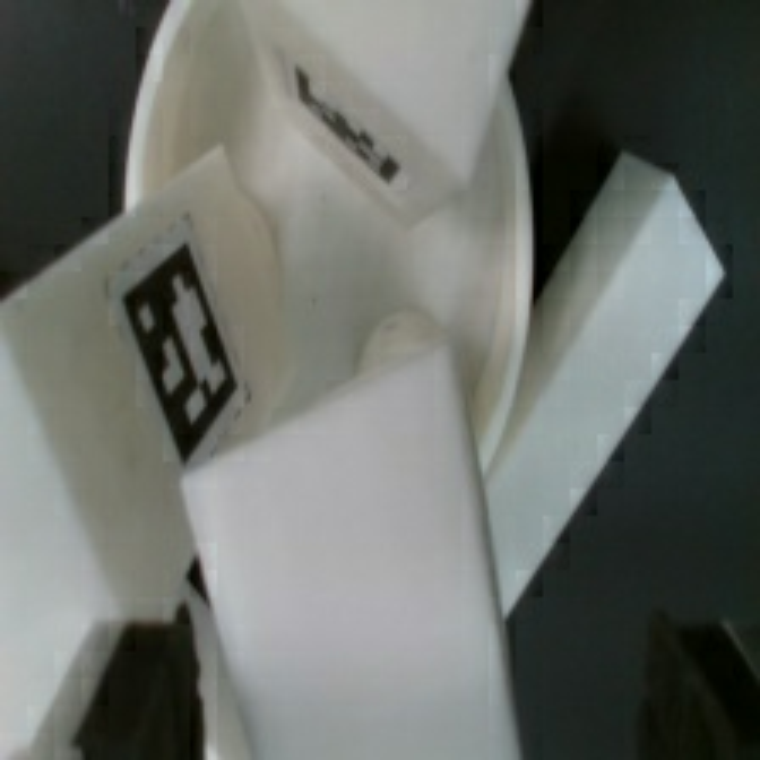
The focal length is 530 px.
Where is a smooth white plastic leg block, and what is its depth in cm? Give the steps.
Position in the image: (344, 551)
Endpoints: (219, 616), (485, 550)
Apparent size = sqrt((485 - 219)**2 + (616 - 550)**2) = 274 px
Real size ~ 3.5 cm
Depth = focal length * real size / apparent size = 530 * 3.5 / 274 = 6.8 cm
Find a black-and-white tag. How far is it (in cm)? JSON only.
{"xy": [161, 300], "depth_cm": 10.3}
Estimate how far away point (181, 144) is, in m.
0.142
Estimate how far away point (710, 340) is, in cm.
16.8
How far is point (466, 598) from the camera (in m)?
0.068
